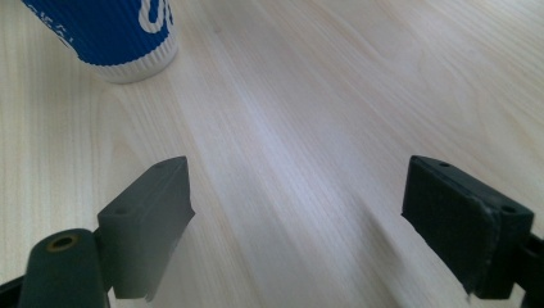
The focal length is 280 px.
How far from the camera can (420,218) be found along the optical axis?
87 millimetres

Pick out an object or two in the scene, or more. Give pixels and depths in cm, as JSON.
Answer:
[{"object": "cup", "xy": [116, 39], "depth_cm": 14.1}]

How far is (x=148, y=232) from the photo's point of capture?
6.7 centimetres

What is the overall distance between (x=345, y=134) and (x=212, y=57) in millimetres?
98

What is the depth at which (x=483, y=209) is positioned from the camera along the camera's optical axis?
64mm

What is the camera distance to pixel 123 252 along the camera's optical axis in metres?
0.064

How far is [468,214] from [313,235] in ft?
0.209

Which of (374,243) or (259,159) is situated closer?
(374,243)

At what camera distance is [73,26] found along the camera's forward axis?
13.0cm

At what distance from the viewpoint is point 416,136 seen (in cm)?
14.2

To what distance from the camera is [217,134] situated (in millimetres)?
148

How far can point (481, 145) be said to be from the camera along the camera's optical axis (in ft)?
0.452

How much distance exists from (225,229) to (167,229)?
0.047 m

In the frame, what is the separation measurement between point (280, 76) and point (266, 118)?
0.105 feet

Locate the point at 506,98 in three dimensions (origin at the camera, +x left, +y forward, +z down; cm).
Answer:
(-12.8, 15.1, -3.0)

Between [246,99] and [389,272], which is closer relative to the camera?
[389,272]

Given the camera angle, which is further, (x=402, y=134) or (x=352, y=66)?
(x=352, y=66)

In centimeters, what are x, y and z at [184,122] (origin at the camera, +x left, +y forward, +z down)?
(4.8, 15.3, -1.7)
